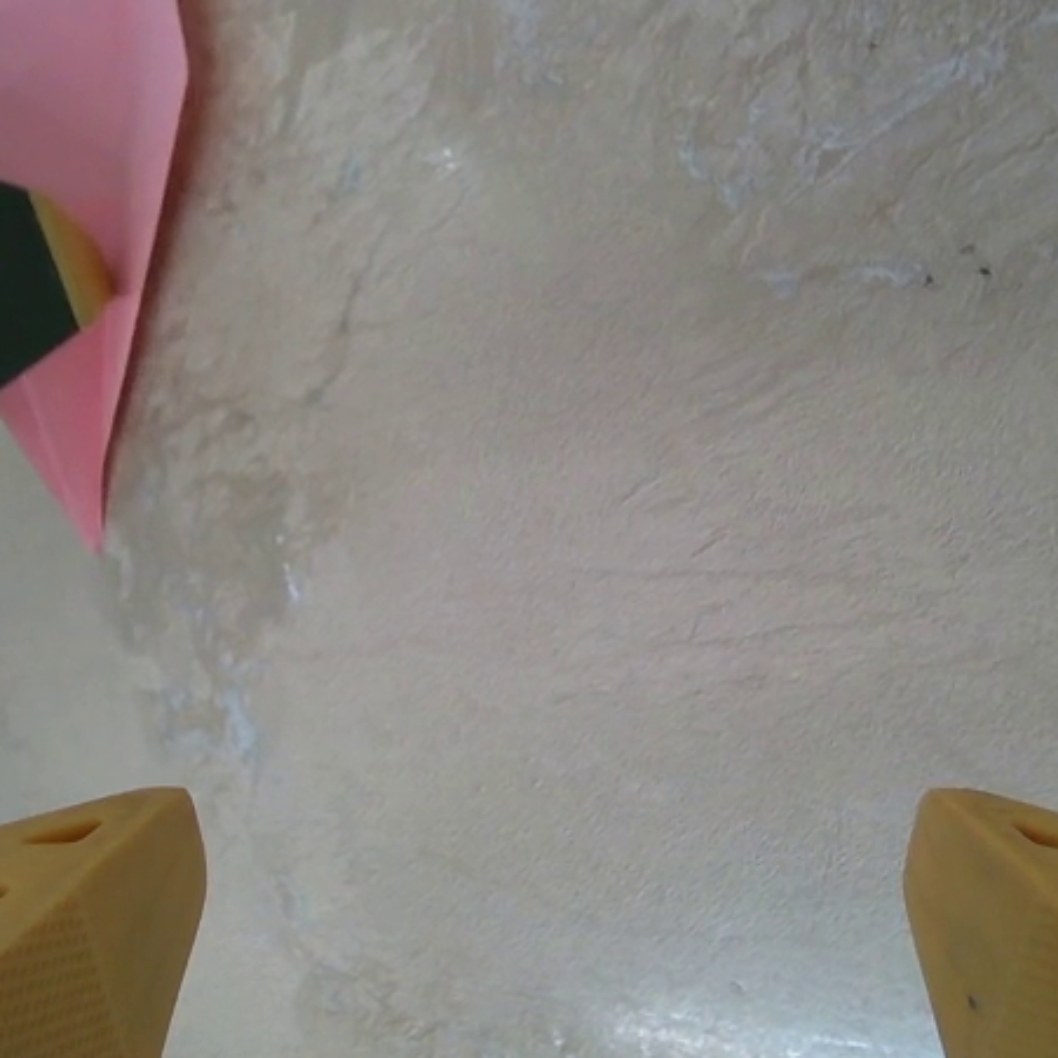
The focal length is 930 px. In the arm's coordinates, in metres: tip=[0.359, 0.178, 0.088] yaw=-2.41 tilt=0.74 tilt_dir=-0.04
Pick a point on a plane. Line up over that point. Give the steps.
Plane: pixel (62, 83)
Where the gripper would land: (800, 707)
Error right in the picture: about -0.226 m
Error up in the picture: about 0.166 m
Picture right, in the arm's axes = (cos(yaw), sin(yaw)) = (cos(-2.41), sin(-2.41)) = (-0.744, -0.668)
Picture up, in the arm's axes = (-sin(yaw), cos(yaw)) = (0.668, -0.744)
Move = error right * picture right + error up * picture up = -0.226 * (-0.744, -0.668) + 0.166 * (0.668, -0.744) = (0.279, 0.027) m
Goal = tip + move = (0.359, 0.178) + (0.279, 0.027) = (0.638, 0.205) m
Length of the move = sqrt(0.279^2 + 0.027^2) = 0.280 m
Already lined up (within 0.02 m)? 0.280 >= 0.02, so no
